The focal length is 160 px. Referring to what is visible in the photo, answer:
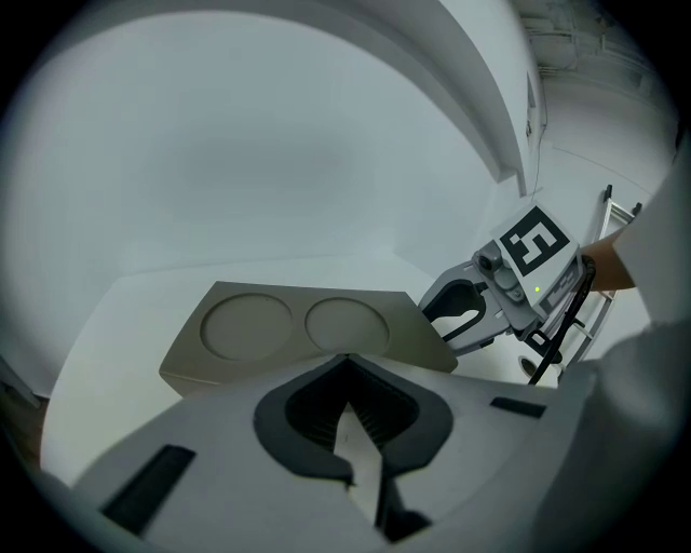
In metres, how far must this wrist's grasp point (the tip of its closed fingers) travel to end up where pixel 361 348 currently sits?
0.029

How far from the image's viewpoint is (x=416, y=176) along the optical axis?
1.536 ft

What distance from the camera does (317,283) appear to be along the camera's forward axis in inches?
12.80

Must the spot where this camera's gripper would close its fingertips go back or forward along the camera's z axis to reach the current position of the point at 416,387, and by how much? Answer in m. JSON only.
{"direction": "back", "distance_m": 0.051}

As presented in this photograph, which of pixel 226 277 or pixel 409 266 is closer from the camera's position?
pixel 226 277

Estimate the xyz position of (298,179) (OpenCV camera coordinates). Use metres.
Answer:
(-0.103, -0.210, 0.317)

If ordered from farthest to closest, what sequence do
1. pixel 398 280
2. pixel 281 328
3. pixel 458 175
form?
pixel 458 175 → pixel 398 280 → pixel 281 328

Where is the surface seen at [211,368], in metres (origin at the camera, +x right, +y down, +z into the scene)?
(-0.092, 0.064, 0.084)

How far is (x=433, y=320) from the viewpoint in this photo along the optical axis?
0.208 metres

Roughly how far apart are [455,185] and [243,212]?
0.810 m

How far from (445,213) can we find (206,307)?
0.842 m

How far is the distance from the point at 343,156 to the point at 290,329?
15.40 inches

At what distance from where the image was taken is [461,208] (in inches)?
27.89

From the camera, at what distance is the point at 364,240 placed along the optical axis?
493mm

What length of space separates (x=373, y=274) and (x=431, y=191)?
16.84 inches

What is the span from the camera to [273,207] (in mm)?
322

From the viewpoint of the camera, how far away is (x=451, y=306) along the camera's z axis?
20.2 centimetres

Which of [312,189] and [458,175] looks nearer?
[312,189]

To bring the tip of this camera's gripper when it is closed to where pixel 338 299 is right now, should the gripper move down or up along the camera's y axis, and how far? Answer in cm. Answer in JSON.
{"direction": "up", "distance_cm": 2.7}

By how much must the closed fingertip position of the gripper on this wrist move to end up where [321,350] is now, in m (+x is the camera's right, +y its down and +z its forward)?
(-0.028, 0.006, 0.013)

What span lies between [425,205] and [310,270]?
502mm

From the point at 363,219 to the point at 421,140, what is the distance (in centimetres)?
33.7

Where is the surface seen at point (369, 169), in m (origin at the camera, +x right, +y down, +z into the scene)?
(0.063, -0.283, 0.383)

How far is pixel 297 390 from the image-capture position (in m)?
0.061

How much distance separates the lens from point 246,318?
5.06 inches

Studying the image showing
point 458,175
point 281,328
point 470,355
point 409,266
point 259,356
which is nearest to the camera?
point 259,356

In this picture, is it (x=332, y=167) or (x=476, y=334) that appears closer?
(x=476, y=334)
